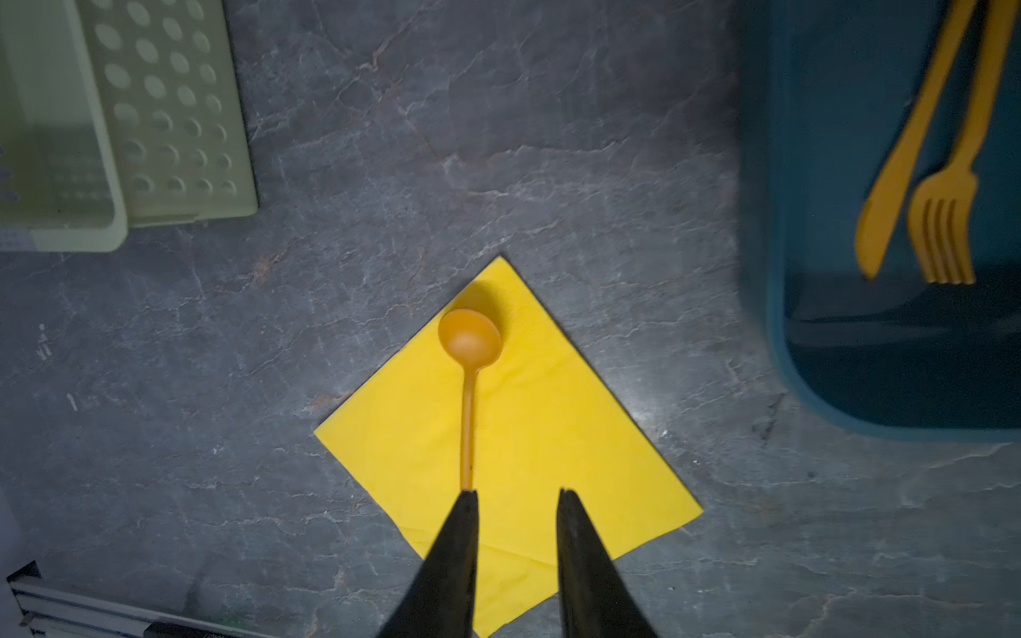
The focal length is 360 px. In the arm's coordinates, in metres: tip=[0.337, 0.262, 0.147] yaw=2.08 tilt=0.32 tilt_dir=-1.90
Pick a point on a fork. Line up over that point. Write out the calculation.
Fork: at (934, 227)
Spot straight below the gripper: (560, 342)
Offset right in the picture ~ 0.174 m
Offset up in the picture ~ 0.067 m
Picture right, in the arm's axes = (cos(yaw), sin(yaw)) = (cos(2.08), sin(2.08)) = (-0.487, 0.873)
Picture up, in the arm's axes = (-sin(yaw), cos(yaw)) = (-0.873, -0.487)
Move = offset right * picture right + offset up * picture up = 0.174 * (-0.487, 0.873) + 0.067 * (-0.873, -0.487) = (-0.143, 0.119) m
New position = tip + move = (0.337, 0.262) + (-0.143, 0.119) = (0.194, 0.381) m
Distance to move = sqrt((-0.143)**2 + 0.119**2) = 0.186 m
Lined up to begin with (within 0.02 m)? 0.186 >= 0.02, so no
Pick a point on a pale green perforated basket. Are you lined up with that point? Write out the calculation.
Pale green perforated basket: at (125, 147)
Spot straight below the gripper: (560, 342)
Offset right in the picture ~ -0.196 m
Offset up in the picture ~ 0.099 m
Picture right, in the arm's axes = (cos(yaw), sin(yaw)) = (cos(2.08), sin(2.08)) = (-0.487, 0.873)
Picture up, in the arm's axes = (-sin(yaw), cos(yaw)) = (-0.873, -0.487)
Move = offset right * picture right + offset up * picture up = -0.196 * (-0.487, 0.873) + 0.099 * (-0.873, -0.487) = (0.009, -0.219) m
New position = tip + move = (0.337, 0.262) + (0.009, -0.219) = (0.346, 0.043) m
Distance to move = sqrt(0.009**2 + (-0.219)**2) = 0.219 m
Lined up (within 0.02 m)? 0.219 >= 0.02, so no
